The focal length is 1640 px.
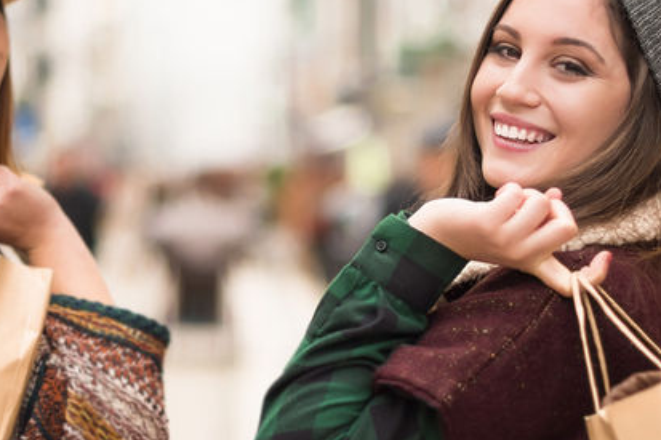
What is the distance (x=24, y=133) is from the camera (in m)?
55.0

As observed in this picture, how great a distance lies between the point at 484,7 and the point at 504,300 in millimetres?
33740

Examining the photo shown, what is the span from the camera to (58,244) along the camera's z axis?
2451mm

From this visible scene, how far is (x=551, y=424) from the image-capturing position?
1.92 m

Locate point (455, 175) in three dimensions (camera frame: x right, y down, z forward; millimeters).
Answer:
(181, -65, 2371)

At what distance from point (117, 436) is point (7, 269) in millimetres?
300

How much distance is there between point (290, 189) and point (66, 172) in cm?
1980

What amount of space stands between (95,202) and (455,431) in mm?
13793

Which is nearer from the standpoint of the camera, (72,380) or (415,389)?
(415,389)

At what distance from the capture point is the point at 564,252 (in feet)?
6.57

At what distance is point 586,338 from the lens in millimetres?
1909

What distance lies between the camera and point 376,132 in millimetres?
58666

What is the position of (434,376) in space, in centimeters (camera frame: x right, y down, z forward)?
(12, 18, 188)

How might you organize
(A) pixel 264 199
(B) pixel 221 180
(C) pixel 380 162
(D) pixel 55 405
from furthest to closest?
(A) pixel 264 199, (C) pixel 380 162, (B) pixel 221 180, (D) pixel 55 405

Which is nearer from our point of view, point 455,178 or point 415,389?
point 415,389

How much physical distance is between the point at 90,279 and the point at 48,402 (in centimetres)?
28

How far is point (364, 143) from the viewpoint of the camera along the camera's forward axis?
23.9m

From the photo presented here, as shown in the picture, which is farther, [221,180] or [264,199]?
[264,199]

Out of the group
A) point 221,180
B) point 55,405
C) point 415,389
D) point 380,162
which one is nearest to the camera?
point 415,389

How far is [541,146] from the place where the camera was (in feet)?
6.92

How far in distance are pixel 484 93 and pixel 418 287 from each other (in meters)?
0.33

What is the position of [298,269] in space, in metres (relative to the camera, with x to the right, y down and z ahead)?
(-0.65, 1.01, 33.45)

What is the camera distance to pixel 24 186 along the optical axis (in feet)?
7.82
